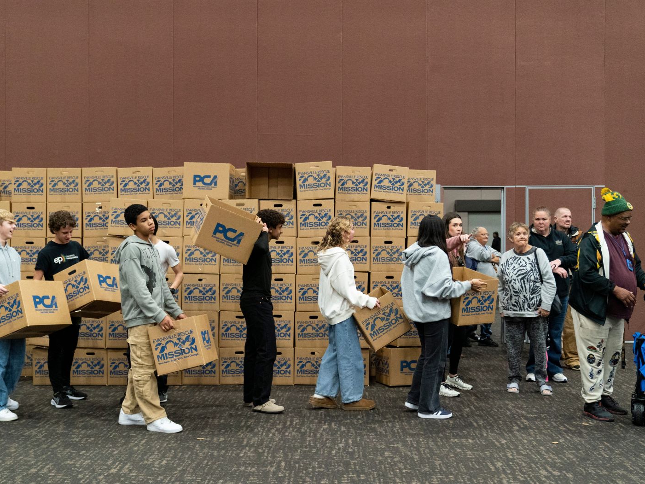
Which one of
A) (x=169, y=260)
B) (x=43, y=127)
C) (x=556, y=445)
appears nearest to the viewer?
(x=556, y=445)

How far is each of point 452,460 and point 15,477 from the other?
2429mm

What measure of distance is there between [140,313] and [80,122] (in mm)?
5125

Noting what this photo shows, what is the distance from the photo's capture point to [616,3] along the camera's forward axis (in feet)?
28.1

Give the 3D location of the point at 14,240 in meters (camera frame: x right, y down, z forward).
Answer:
(-2.97, -0.02, 5.85)

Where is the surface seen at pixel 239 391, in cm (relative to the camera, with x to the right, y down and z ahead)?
(-75, 134, 549)

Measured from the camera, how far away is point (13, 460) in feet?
11.6

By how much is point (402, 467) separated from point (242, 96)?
6087 millimetres

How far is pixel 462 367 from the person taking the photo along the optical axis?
6.55m

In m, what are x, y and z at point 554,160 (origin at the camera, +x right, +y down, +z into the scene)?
(3.20, -1.12, 8.53)

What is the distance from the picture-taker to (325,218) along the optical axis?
5.80 meters

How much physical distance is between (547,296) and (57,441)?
4.06m

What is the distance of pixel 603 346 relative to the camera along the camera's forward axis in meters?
4.50

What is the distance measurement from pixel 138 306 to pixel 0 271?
4.16ft

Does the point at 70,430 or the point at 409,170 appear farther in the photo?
the point at 409,170

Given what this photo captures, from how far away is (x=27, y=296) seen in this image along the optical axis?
4.32 meters

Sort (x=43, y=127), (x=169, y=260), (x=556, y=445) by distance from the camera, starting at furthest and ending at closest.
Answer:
1. (x=43, y=127)
2. (x=169, y=260)
3. (x=556, y=445)

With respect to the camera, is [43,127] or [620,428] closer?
[620,428]

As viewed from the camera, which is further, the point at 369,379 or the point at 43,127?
the point at 43,127

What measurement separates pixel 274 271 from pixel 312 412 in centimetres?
153

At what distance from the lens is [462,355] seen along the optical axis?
23.8ft

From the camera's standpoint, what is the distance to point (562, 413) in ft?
15.5

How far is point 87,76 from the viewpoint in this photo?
8308 mm
